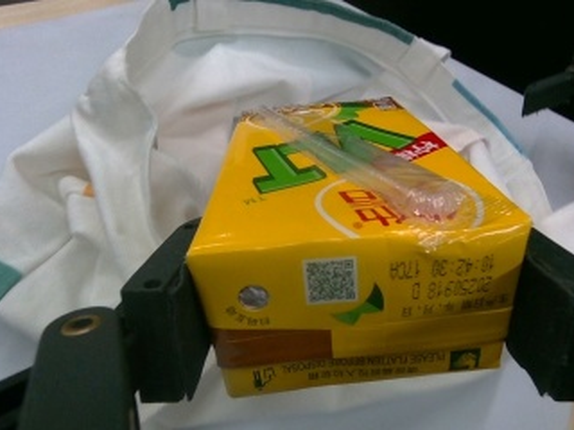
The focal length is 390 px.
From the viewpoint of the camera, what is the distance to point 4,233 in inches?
7.17

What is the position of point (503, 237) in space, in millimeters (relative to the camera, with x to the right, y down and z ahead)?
(41, 4, 70)

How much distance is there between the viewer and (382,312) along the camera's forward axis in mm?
78

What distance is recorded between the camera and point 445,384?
0.214 metres

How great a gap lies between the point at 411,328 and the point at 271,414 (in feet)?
0.436

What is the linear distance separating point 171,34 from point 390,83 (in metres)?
0.186

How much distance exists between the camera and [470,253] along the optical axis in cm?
7.1

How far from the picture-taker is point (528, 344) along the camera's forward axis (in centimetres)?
7.4

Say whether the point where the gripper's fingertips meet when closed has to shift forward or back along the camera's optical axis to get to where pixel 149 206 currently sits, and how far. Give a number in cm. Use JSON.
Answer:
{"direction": "forward", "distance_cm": 4.0}

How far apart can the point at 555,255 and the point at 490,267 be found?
1.4 centimetres

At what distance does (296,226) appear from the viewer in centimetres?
7.6

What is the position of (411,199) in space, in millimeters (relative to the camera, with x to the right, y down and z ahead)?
(26, -3, 79)

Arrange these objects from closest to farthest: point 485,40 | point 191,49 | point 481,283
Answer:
point 481,283 → point 191,49 → point 485,40

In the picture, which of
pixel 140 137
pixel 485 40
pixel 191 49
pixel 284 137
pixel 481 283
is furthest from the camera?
pixel 485 40

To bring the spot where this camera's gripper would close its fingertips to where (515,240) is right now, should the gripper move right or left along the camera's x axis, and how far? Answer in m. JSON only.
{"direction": "right", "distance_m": 0.026}

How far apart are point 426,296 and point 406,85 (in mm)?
286

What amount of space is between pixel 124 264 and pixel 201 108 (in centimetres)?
13.7

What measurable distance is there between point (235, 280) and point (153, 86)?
19.0 cm

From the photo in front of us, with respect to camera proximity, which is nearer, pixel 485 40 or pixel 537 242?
pixel 537 242

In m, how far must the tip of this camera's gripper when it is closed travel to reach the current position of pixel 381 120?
0.057

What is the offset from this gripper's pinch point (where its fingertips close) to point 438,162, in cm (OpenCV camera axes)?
(2.1, -2.1, -1.6)

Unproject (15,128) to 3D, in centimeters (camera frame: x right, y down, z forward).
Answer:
(-18.2, -5.9, 27.4)

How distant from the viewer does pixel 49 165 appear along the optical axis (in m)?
0.202

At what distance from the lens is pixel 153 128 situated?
0.525ft

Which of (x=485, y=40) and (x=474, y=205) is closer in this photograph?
(x=474, y=205)

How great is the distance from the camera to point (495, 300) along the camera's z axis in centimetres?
7.6

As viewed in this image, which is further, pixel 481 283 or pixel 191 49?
pixel 191 49
